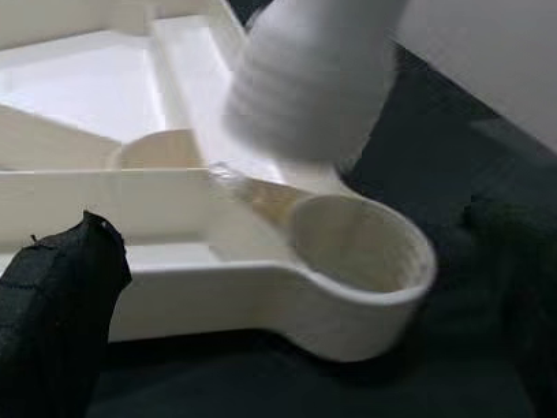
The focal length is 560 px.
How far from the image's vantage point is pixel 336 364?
181 mm

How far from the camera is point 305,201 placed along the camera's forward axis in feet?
0.665

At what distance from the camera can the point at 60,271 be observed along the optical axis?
0.077m

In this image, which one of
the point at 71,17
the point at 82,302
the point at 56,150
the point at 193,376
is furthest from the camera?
the point at 71,17

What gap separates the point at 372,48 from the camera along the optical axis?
17.9cm

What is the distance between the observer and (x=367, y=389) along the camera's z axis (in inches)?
6.88

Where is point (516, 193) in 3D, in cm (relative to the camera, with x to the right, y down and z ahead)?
(13.8, -0.9, 32.8)

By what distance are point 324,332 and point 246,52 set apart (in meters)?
0.096

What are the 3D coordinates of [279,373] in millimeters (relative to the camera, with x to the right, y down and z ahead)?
(0, 51, 174)

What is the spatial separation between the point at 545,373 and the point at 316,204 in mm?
129

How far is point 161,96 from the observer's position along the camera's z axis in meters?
0.314

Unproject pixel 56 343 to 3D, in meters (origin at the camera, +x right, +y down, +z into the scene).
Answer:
(-0.030, 0.018, 0.074)

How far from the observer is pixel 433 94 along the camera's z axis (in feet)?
1.350

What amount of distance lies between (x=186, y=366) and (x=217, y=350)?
12 mm

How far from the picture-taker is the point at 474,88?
1.542 ft

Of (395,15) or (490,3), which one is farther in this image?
(490,3)

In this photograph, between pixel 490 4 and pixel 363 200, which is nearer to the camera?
pixel 363 200

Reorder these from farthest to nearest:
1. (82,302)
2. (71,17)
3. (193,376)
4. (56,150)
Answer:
(71,17), (56,150), (193,376), (82,302)

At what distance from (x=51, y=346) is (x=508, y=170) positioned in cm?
32.8

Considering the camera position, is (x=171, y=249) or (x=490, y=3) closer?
(x=171, y=249)

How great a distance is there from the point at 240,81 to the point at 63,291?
0.413 ft

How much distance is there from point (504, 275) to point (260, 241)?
0.116 metres

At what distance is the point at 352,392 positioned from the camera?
0.173 metres
